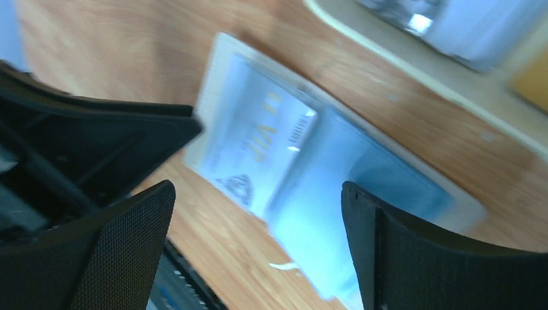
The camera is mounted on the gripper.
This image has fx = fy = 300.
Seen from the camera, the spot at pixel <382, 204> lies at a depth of 108 millimetres.
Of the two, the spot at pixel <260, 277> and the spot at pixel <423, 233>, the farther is the spot at pixel <260, 277>.
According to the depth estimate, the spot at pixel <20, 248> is 64 millimetres from the camera.
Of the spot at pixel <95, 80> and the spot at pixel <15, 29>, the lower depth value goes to the spot at pixel <95, 80>.
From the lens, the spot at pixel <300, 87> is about 160 millimetres away.
